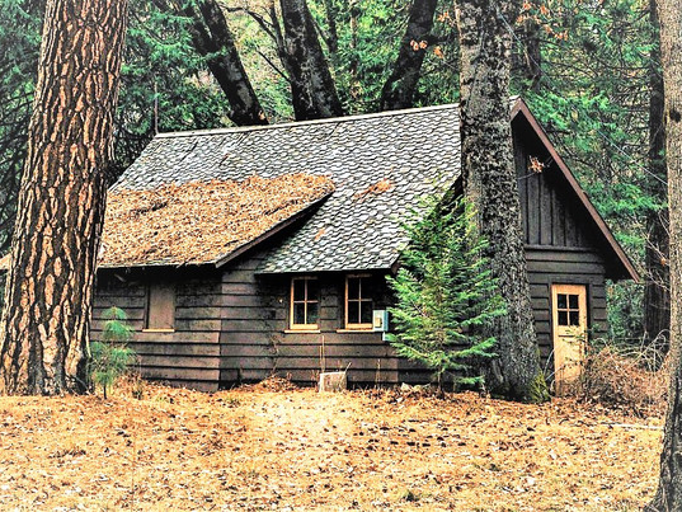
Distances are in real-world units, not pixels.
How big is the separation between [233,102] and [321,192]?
9.14m

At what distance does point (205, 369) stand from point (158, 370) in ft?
4.10

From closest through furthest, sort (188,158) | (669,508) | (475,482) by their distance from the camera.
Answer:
(669,508) → (475,482) → (188,158)

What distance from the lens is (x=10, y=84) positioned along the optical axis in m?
21.5

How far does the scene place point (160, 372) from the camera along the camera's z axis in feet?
57.1

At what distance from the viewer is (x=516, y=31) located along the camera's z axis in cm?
2144

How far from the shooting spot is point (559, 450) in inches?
385

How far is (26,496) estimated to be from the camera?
7.15 meters

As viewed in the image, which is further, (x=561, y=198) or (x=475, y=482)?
(x=561, y=198)

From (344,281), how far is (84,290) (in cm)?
741

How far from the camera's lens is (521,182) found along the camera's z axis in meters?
17.8

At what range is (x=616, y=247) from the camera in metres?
18.0

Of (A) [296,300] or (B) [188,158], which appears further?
(B) [188,158]

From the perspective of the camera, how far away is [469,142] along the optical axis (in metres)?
13.9

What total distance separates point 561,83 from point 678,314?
18697 mm

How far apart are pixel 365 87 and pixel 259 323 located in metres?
11.3

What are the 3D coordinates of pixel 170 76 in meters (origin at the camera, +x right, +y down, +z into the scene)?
(-4.95, -5.21, 24.49)

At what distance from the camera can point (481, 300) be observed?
13533 mm

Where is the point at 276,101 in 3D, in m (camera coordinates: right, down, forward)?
(-2.53, -6.05, 32.79)

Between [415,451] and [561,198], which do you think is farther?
[561,198]

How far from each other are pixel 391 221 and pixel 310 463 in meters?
8.17

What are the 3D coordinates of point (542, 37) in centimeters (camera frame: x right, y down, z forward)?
(550, -595, 2270)

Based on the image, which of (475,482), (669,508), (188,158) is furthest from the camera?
(188,158)
